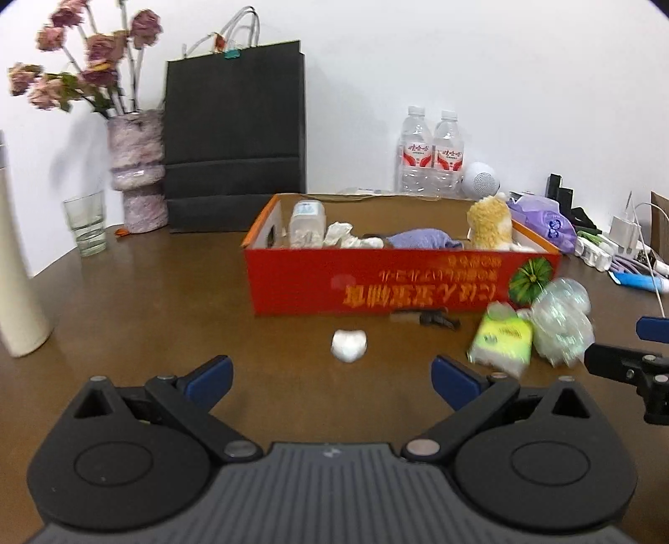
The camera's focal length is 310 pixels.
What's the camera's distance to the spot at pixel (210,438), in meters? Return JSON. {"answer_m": 0.063}
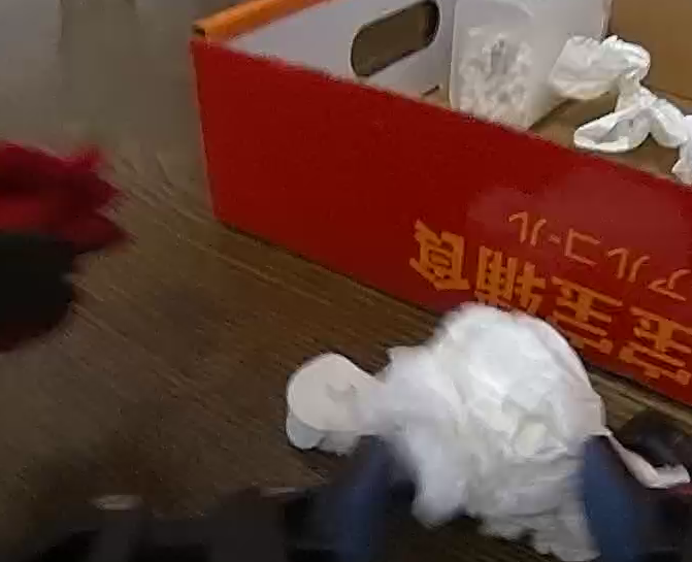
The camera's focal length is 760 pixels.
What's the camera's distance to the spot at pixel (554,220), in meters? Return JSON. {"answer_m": 0.182}
